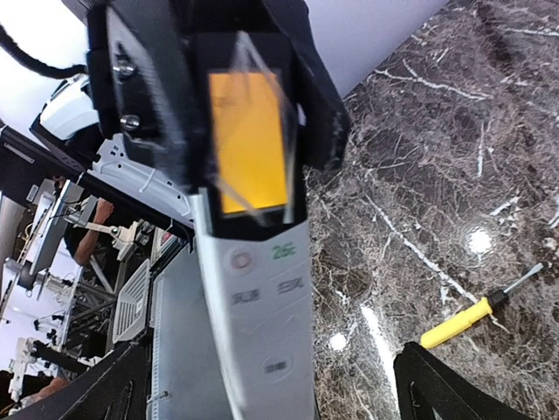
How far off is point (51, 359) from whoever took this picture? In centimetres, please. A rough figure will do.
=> 67
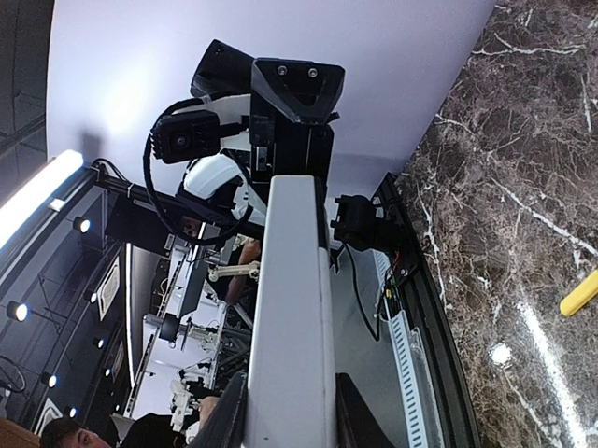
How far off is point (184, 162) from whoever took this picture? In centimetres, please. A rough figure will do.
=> 75
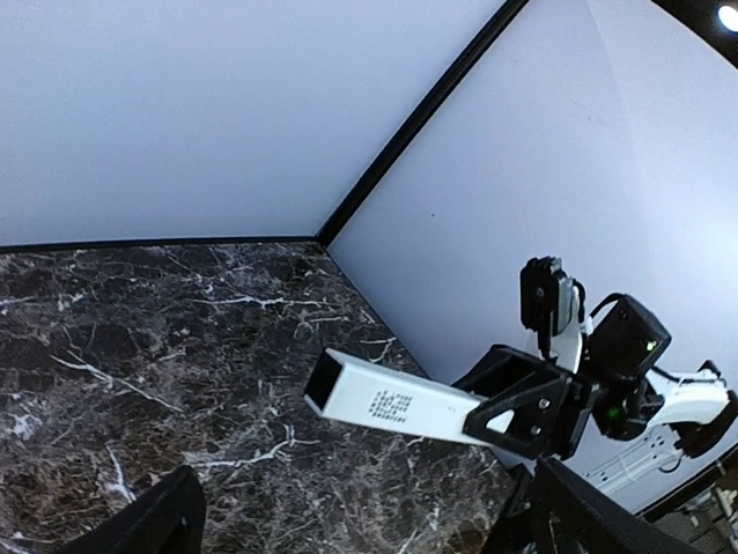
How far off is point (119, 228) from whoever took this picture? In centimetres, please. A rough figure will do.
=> 54
